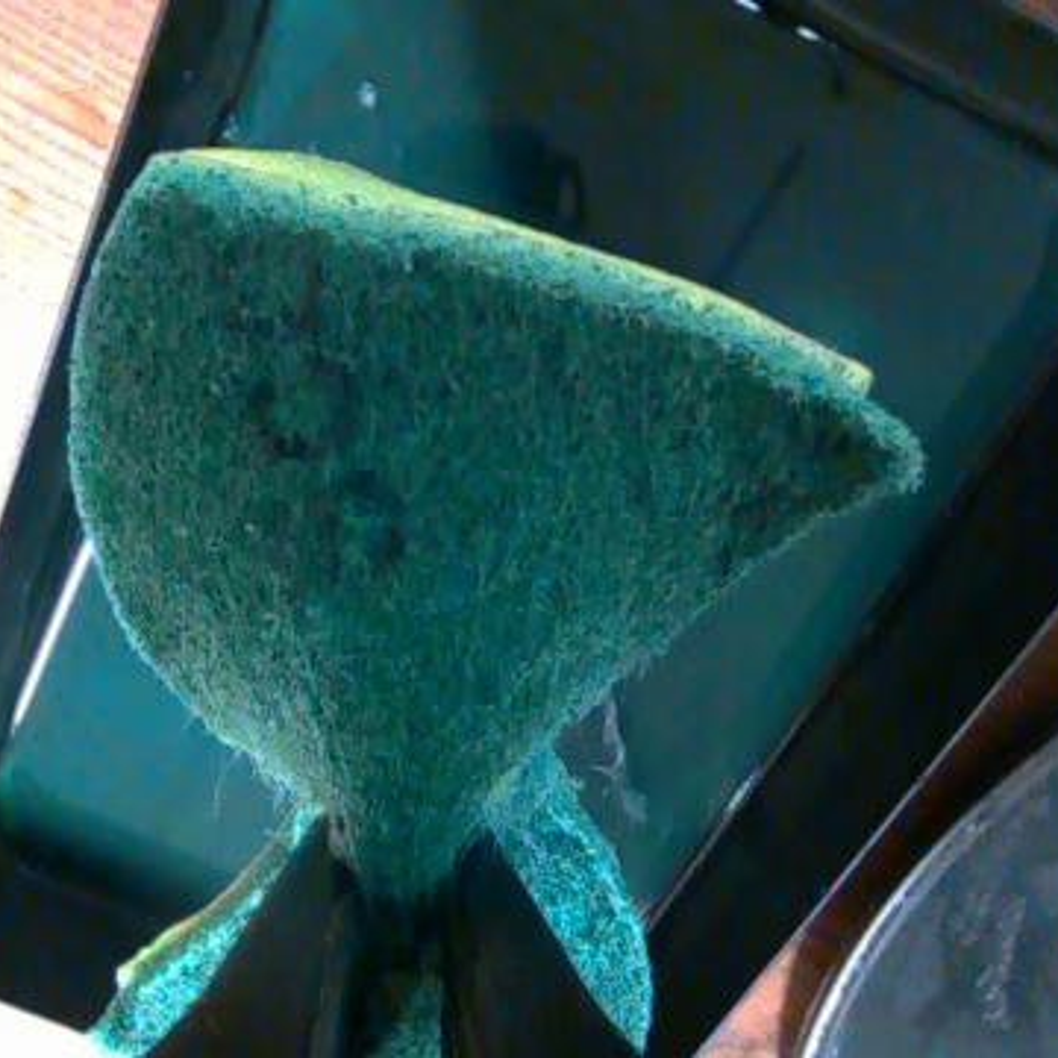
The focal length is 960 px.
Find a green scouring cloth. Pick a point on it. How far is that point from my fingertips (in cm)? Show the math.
Where the fingertips would meet: pixel (387, 868), depth ~ 9.5 cm
Green scouring cloth: pixel (454, 442), depth ~ 7.4 cm
Ahead = object depth - fingertip depth = 7.4 - 9.5 = -2.1 cm
Right of the fingertips ~ 0.5 cm
Down from the fingertips ~ -4.1 cm
Straight-line distance = sqrt(ahead**2 + right**2 + down**2) = sqrt((-2.1)**2 + 0.5**2 + (-4.1)**2) = 4.6 cm
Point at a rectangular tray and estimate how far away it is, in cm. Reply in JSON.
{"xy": [950, 130], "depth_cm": 18.2}
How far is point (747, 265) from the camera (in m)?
0.193
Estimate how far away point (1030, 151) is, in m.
0.181
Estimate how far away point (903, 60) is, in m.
0.175
